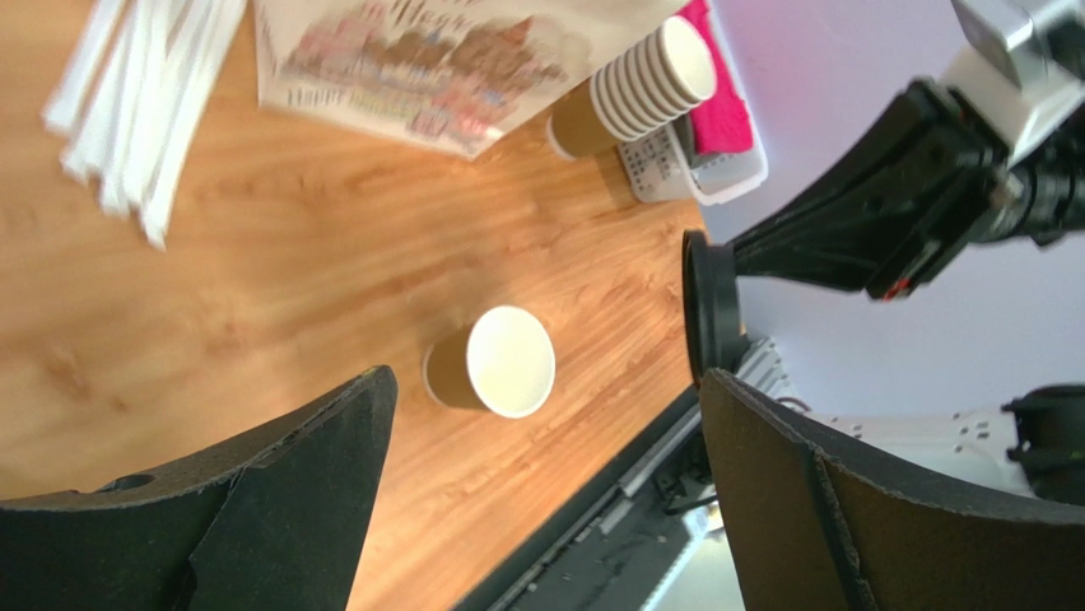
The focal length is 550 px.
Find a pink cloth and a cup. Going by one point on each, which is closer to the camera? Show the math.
Pink cloth: pixel (717, 117), depth ≈ 69.8 cm
Cup: pixel (492, 363), depth ≈ 43.6 cm
Depths: 43.6 < 69.8
Closer: cup
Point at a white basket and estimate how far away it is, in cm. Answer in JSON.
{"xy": [721, 183], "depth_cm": 75.1}
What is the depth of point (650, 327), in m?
0.723
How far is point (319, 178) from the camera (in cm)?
45.6
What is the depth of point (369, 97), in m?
0.456
